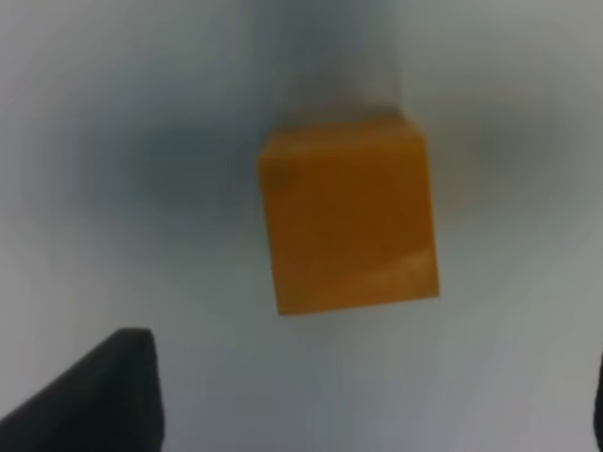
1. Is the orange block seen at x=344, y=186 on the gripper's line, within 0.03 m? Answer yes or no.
yes
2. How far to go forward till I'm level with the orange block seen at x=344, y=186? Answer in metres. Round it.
0.05 m.
